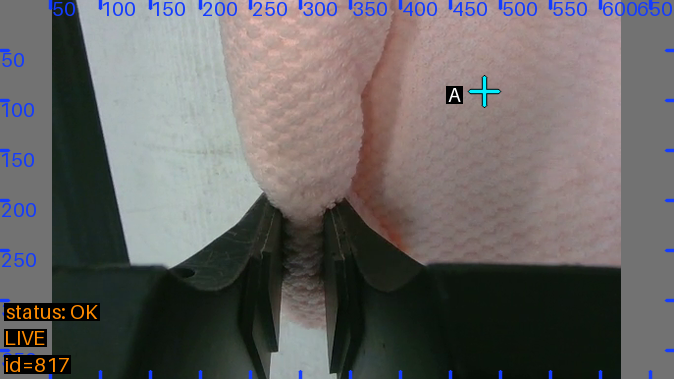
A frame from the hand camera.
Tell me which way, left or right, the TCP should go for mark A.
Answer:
right
